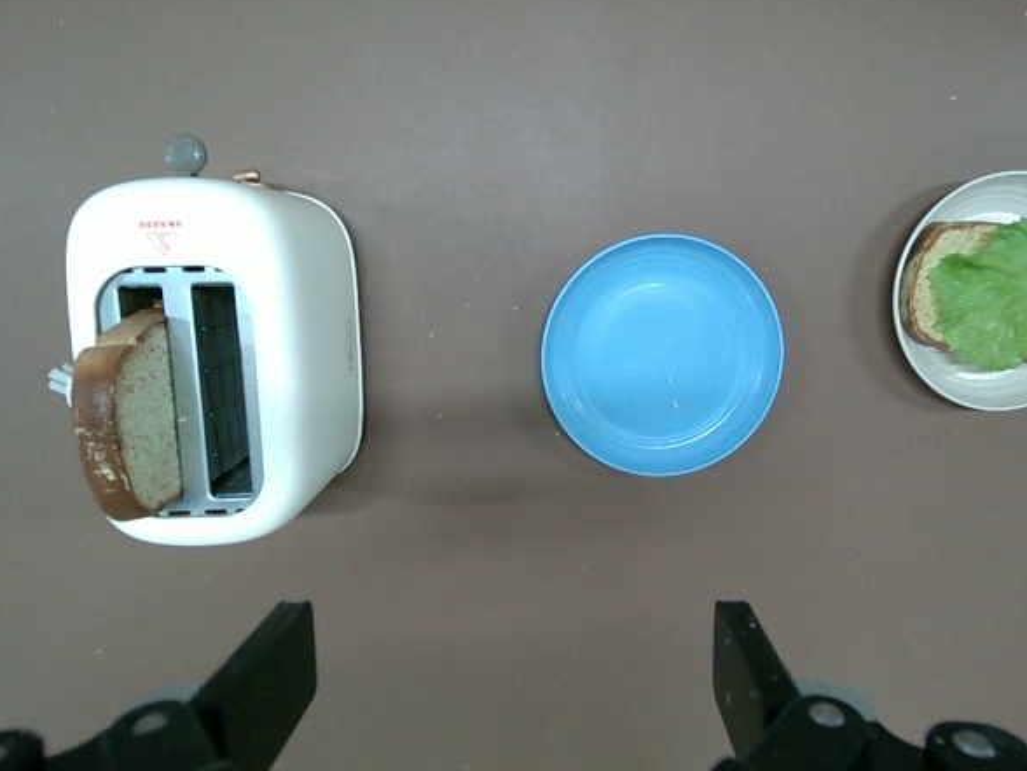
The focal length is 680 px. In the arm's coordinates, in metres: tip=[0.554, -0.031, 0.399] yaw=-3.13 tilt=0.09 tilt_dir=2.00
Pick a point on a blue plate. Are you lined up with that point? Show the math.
Blue plate: pixel (664, 329)
Going straight down, the gripper lands at: (529, 350)
Error right in the image ≈ 0.113 m
Error up in the image ≈ 0.015 m
Image right, in the arm's axes = (cos(yaw), sin(yaw)) = (cos(-3.13), sin(-3.13)) = (-1.000, -0.012)
Image up, in the arm's axes = (-sin(yaw), cos(yaw)) = (0.012, -1.000)
Move = error right · image right + error up · image up = 0.113 · (-1.000, -0.012) + 0.015 · (0.012, -1.000) = (-0.113, -0.016) m
New position = tip + move = (0.554, -0.031) + (-0.113, -0.016) = (0.441, -0.047) m
Length of the move = √((-0.113)² + (-0.016)²) = 0.114 m
Lined up (within 0.02 m)? 0.114 ≥ 0.02, so no
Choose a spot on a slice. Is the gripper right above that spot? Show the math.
Slice: pixel (124, 416)
Going straight down, the gripper lands at: (529, 350)
Error right in the image ≈ -0.207 m
Error up in the image ≈ 0.005 m (measured parallel to the ground, though from here the point appears below the landing spot)
Image right, in the arm's axes = (cos(yaw), sin(yaw)) = (cos(-3.13), sin(-3.13)) = (-1.000, -0.012)
Image up, in the arm's axes = (-sin(yaw), cos(yaw)) = (0.012, -1.000)
Move = error right · image right + error up · image up = -0.207 · (-1.000, -0.012) + 0.005 · (0.012, -1.000) = (0.207, -0.003) m
New position = tip + move = (0.554, -0.031) + (0.207, -0.003) = (0.761, -0.034) m
Length of the move = √(0.207² + (-0.003)²) = 0.207 m
Lined up (within 0.02 m)? 0.207 ≥ 0.02, so no
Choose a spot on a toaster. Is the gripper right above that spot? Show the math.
Toaster: pixel (245, 259)
Going straight down, the gripper lands at: (529, 350)
Error right in the image ≈ -0.160 m
Error up in the image ≈ 0.083 m
Image right, in the arm's axes = (cos(yaw), sin(yaw)) = (cos(-3.13), sin(-3.13)) = (-1.000, -0.012)
Image up, in the arm's axes = (-sin(yaw), cos(yaw)) = (0.012, -1.000)
Move = error right · image right + error up · image up = -0.160 · (-1.000, -0.012) + 0.083 · (0.012, -1.000) = (0.161, -0.081) m
New position = tip + move = (0.554, -0.031) + (0.161, -0.081) = (0.715, -0.112) m
Length of the move = √(0.161² + (-0.081)²) = 0.180 m
Lined up (within 0.02 m)? 0.180 ≥ 0.02, so no
